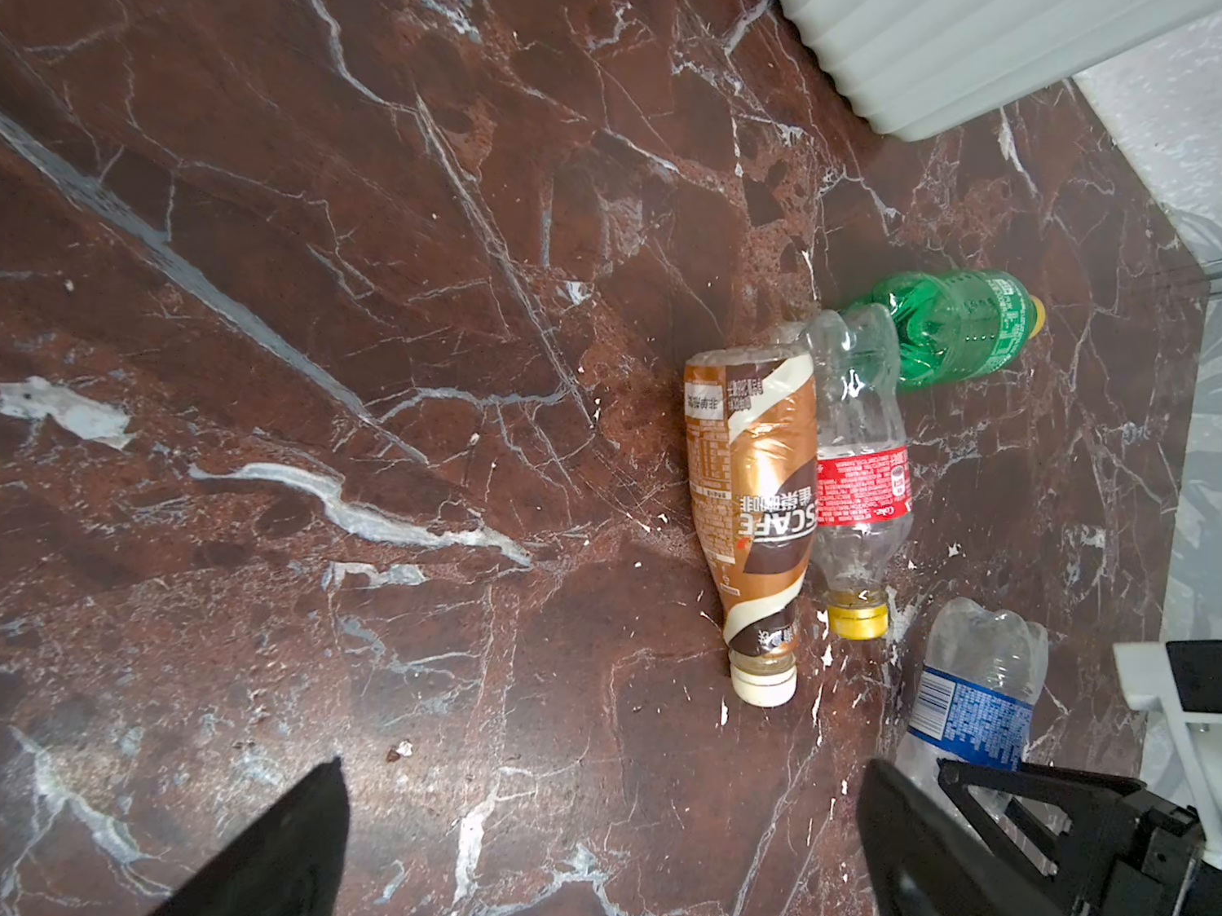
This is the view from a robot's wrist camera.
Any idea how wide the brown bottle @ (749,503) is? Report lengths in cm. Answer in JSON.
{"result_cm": 5.4}
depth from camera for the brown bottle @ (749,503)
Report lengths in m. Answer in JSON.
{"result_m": 0.238}
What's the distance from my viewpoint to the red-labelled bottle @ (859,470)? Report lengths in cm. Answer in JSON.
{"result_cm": 26.3}
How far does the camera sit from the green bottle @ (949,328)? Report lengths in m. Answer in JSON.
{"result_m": 0.288}
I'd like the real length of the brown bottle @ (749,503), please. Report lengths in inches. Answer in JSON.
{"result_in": 6.6}
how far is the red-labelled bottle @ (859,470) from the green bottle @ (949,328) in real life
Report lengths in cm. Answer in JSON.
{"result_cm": 9.5}
